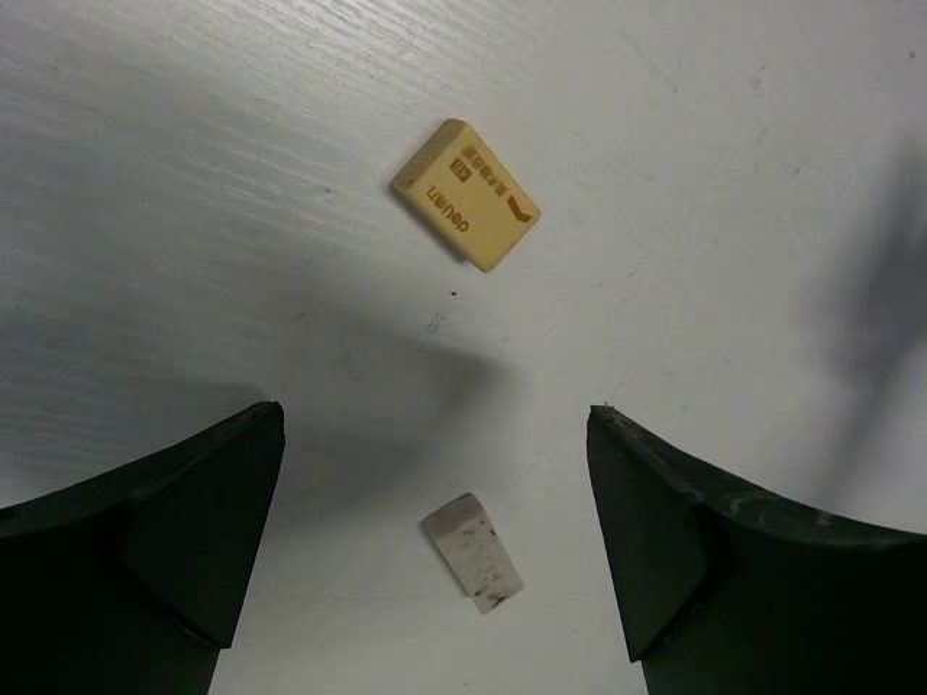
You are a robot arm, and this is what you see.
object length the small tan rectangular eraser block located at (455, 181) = 3 cm
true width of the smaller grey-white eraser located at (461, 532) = 2 cm
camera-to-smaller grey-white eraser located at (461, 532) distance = 20 cm
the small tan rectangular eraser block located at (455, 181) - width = 2 cm
